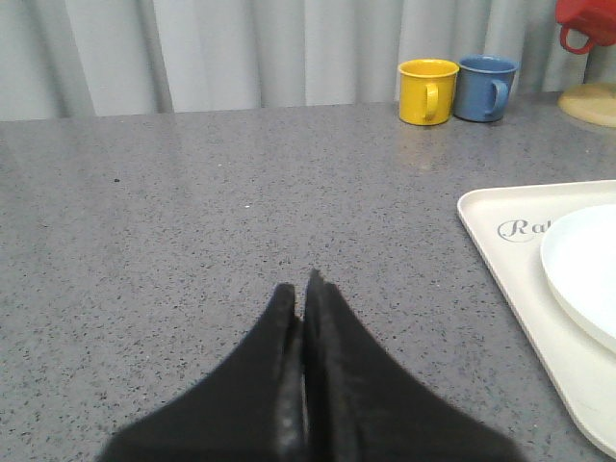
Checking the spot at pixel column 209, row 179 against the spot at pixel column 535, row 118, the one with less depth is the spot at pixel column 209, row 179.
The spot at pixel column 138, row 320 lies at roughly 0.342 m from the camera.
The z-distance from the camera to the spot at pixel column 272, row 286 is 0.367 m.
